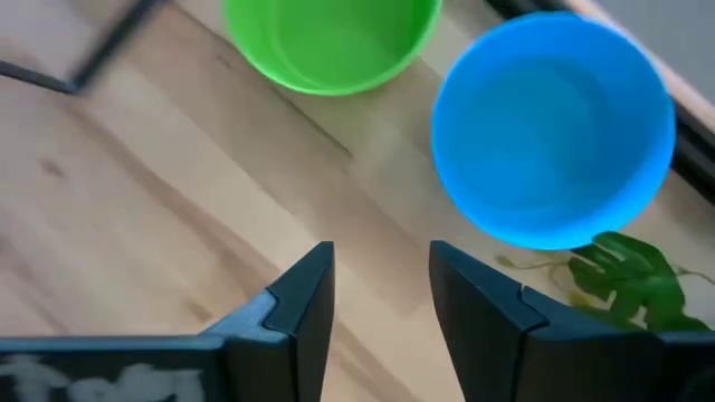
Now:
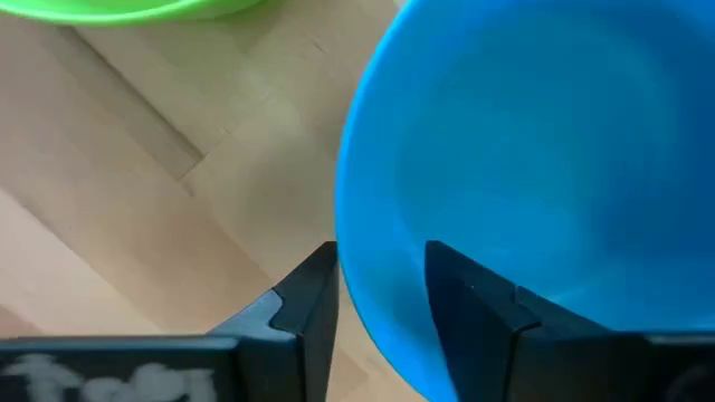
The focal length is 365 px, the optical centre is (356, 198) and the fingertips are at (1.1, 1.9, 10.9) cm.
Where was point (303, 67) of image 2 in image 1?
[401, 111]
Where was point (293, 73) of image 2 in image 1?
[397, 114]
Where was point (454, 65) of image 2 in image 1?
[477, 98]
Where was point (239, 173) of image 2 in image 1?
[374, 166]
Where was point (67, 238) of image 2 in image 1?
[285, 206]
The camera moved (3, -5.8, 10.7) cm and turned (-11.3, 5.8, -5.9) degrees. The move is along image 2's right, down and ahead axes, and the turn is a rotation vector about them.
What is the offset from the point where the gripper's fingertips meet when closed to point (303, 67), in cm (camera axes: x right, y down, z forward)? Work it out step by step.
In image 1: (401, 111)
Lens distortion: small
Without the rotation = (401, 111) rotated by (11.3, -5.8, 5.9) degrees = (379, 35)
Shift in x = 379 - 303 = 76 px
Pixels from centre = 379 - 356 = 23 px
Depth = (focal length * move right - pixels from centre * move ahead) / shift = (365 * 3 - 23 * 10.7) / 76 = (1095 - 246.1) / 76 = 848.9 / 76 = 11.2 cm
Right of the camera = (x - centre x) * depth / focal length = (303 - 356) * 11.2 / 365 = -1.6 cm
Down from the camera = (y - centre y) * depth / focal length = (67 - 198) * 11.2 / 365 = -4.0 cm
From the fingertips = (right, down, depth) - fingertips = (-1.6, -4.0, 11.2) - (1.1, 1.9, 10.9) = (-2.7, -5.9, 0.3) cm
Between the fingers? no
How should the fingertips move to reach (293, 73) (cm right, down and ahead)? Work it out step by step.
In image 1: (397, 114)
Lens distortion: small
Without the rotation = (397, 114) rotated by (11.3, -5.8, 5.9) degrees = (374, 38)
Shift in x = 374 - 293 = 81 px
Pixels from centre = 374 - 356 = 18 px
Depth = (focal length * move right - pixels from centre * move ahead) / shift = (365 * 3 - 18 * 10.7) / 81 = (1095 - 192.6) / 81 = 902.4 / 81 = 11.1 cm
Right of the camera = (x - centre x) * depth / focal length = (293 - 356) * 11.1 / 365 = -1.9 cm
Down from the camera = (y - centre y) * depth / focal length = (73 - 198) * 11.1 / 365 = -3.8 cm
From the fingertips = (right, down, depth) - fingertips = (-1.9, -3.8, 11.1) - (1.1, 1.9, 10.9) = (-3.0, -5.7, 0.2) cm
Between the fingers? no
